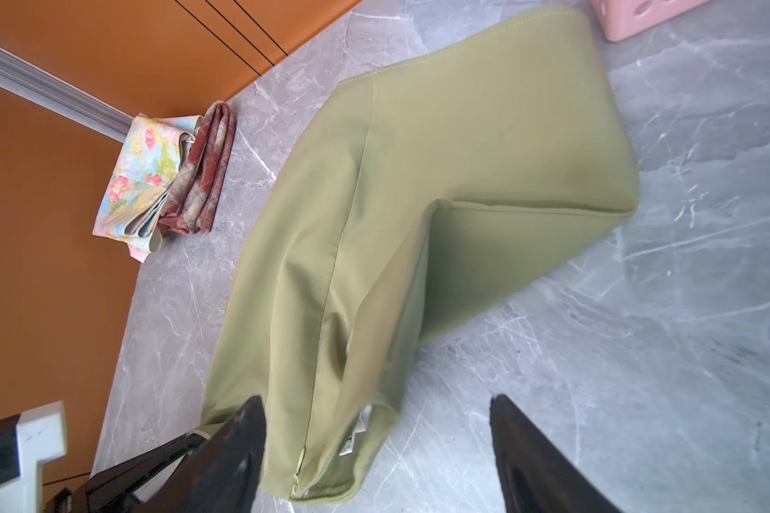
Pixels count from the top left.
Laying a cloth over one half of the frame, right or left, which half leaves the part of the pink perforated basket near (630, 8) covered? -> Right
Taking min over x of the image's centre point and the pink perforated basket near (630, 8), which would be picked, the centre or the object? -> The centre
